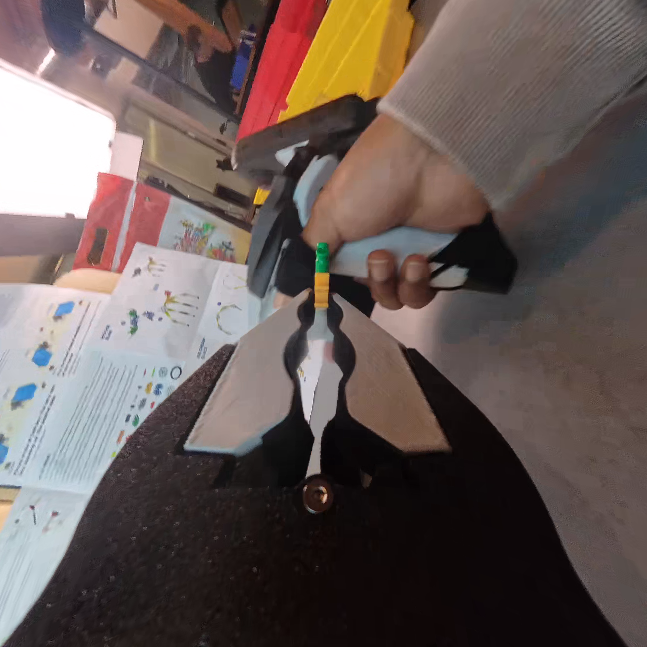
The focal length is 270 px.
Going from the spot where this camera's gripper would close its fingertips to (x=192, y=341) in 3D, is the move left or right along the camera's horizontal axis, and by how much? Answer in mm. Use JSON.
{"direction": "left", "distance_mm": 210}

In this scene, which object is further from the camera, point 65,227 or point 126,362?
point 65,227

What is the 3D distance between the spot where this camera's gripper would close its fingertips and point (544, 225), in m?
0.132

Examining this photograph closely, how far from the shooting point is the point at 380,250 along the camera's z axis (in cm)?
14.0

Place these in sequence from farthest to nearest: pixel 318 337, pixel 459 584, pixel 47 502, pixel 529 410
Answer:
1. pixel 47 502
2. pixel 318 337
3. pixel 529 410
4. pixel 459 584

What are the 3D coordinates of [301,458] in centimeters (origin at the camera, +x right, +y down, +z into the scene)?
(-2.4, 14.8, 29.7)

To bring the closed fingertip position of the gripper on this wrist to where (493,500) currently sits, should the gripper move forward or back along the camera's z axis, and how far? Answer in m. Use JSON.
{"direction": "back", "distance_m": 0.098}

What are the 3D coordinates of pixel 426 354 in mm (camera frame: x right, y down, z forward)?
(77, 23, 201)

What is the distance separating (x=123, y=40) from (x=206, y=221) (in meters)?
4.335

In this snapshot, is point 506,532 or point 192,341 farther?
point 192,341

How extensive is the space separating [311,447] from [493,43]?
12.78 inches

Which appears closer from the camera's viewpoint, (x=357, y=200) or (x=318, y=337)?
(x=357, y=200)

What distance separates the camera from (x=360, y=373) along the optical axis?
86 millimetres

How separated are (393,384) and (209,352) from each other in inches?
16.29

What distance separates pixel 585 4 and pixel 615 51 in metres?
0.018

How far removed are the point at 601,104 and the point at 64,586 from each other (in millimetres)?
192

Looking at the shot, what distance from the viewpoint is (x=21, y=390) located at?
0.398m

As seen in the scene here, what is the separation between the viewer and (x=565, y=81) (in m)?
0.091

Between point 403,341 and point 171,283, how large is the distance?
1.330 feet

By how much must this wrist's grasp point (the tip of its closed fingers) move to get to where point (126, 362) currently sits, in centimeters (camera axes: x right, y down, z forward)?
(-29.6, 7.3, 25.4)

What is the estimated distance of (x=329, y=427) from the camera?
0.919 feet

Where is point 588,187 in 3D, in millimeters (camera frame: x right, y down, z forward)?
(137, -70, 140)

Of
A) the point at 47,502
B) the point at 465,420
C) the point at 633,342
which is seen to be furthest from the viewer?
the point at 47,502

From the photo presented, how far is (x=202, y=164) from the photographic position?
12.751 ft

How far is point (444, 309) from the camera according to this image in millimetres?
199

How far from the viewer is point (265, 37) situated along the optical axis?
2.420m

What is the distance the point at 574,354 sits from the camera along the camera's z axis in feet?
0.415
